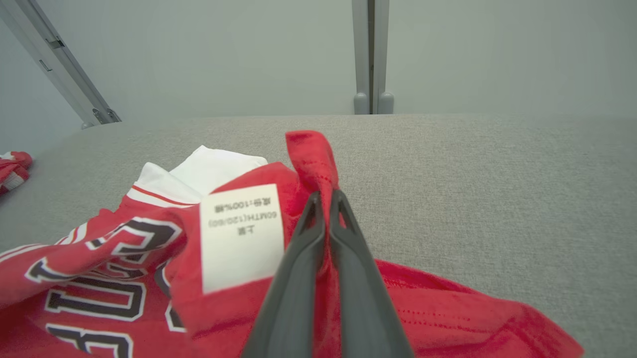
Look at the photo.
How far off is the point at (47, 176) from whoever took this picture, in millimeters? about 352 millimeters
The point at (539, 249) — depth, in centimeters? about 17.2 centimeters
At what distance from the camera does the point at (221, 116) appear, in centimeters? about 85.7 centimeters
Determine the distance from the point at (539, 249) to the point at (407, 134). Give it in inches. about 6.9 inches
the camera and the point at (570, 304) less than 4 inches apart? no
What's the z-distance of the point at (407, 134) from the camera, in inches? about 11.9 inches
